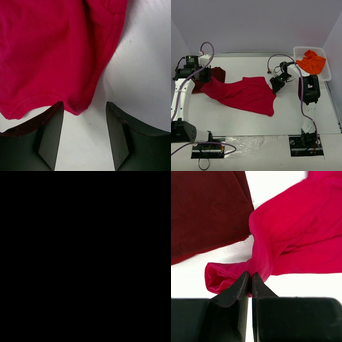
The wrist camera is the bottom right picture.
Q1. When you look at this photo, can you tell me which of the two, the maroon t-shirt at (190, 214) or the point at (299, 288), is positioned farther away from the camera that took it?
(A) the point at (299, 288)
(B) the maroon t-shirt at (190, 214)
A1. (A) the point at (299, 288)

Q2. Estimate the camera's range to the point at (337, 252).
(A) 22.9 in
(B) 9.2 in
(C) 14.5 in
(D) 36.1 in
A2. (C) 14.5 in

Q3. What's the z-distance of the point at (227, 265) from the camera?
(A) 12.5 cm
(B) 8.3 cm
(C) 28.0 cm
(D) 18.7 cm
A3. (D) 18.7 cm

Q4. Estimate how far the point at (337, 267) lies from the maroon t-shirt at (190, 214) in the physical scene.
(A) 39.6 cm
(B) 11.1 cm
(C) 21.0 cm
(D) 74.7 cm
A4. (A) 39.6 cm

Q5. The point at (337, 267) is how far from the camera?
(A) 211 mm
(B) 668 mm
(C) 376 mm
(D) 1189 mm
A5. (C) 376 mm

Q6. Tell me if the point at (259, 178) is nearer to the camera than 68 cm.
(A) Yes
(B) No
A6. (A) Yes

